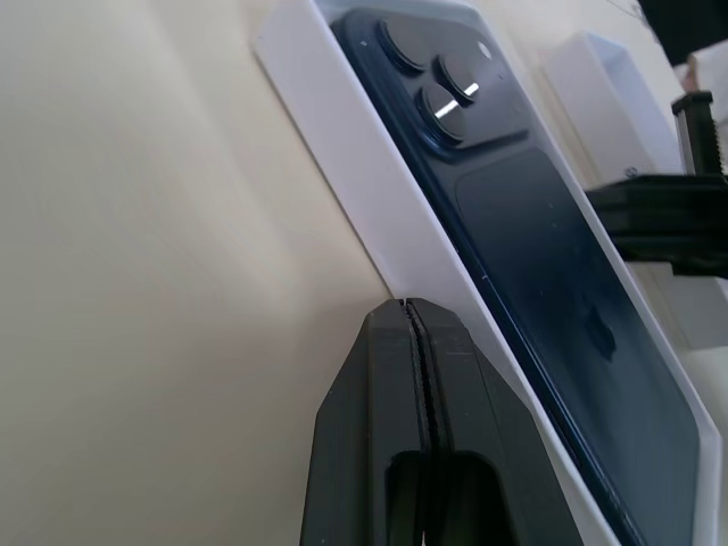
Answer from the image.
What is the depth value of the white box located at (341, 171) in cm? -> 10.5 cm
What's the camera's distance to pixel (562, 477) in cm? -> 8.9 cm
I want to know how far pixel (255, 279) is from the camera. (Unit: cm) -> 9.1 cm
